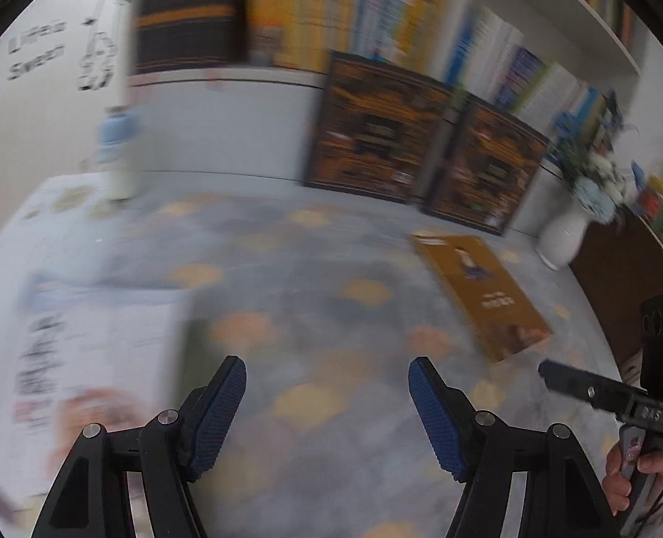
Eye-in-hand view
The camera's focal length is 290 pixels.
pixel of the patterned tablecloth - [309, 274]
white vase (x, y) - [561, 239]
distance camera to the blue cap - 282 millimeters
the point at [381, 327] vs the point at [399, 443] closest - the point at [399, 443]
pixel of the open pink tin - open pink tin not found
